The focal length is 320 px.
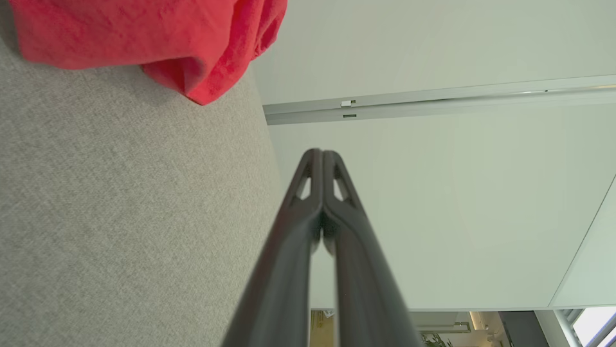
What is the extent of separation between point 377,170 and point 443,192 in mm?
198

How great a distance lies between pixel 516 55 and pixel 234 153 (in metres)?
0.583

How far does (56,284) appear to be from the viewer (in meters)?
0.138

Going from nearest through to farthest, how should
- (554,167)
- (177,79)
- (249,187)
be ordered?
(177,79) < (249,187) < (554,167)

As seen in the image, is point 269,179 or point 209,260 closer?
point 209,260

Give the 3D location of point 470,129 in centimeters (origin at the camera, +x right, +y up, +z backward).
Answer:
(38.5, 10.3, -72.9)

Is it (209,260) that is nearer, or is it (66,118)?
(66,118)

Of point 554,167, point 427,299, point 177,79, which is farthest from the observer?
point 427,299

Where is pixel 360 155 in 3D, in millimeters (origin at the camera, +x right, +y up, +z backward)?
(137, 47, -815)

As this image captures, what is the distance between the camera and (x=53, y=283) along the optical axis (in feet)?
0.448

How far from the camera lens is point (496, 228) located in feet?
3.058

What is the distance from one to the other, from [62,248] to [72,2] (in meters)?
0.104

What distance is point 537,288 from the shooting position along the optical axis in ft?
3.660

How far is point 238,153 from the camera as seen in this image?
32.3 cm

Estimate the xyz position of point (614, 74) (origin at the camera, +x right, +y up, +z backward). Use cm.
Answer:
(61.3, 19.6, -58.0)

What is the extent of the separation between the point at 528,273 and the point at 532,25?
866 millimetres

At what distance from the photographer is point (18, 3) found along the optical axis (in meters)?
0.098

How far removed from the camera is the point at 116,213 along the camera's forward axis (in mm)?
168

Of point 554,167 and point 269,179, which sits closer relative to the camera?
point 269,179

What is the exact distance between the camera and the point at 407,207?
925 millimetres

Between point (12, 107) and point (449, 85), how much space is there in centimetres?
68.8

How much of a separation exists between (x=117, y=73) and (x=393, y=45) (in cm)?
53.4

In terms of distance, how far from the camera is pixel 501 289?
113.1cm
